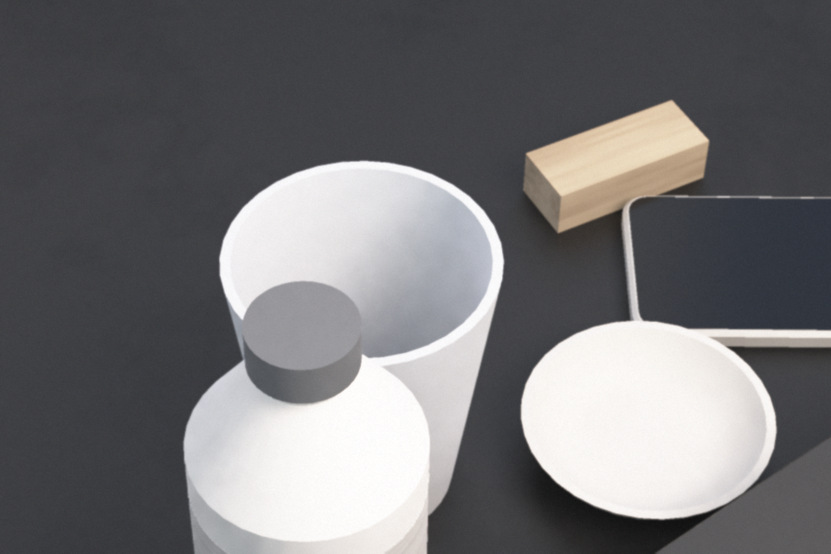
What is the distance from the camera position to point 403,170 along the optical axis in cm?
62.8

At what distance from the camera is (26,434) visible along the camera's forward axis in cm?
68.2

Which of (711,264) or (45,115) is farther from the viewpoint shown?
(45,115)

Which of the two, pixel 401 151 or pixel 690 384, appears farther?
pixel 401 151

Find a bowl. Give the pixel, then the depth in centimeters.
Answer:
(648, 420), 68.4 centimeters

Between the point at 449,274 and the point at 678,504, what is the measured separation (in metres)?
0.11

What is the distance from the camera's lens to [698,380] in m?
0.69

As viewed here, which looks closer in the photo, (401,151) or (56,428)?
(56,428)

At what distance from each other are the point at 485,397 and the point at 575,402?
0.03m

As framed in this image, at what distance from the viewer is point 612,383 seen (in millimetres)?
694

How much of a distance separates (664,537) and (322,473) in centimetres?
17.5

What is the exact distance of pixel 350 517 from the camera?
20.63 inches

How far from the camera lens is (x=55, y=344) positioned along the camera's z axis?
709 millimetres

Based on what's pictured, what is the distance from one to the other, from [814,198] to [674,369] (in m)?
0.10

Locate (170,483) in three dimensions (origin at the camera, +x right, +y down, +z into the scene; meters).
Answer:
(-0.080, 0.068, 0.669)

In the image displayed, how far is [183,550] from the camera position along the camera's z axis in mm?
650

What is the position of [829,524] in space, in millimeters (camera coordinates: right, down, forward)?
(123, 73, 605)

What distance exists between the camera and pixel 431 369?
23.02 inches
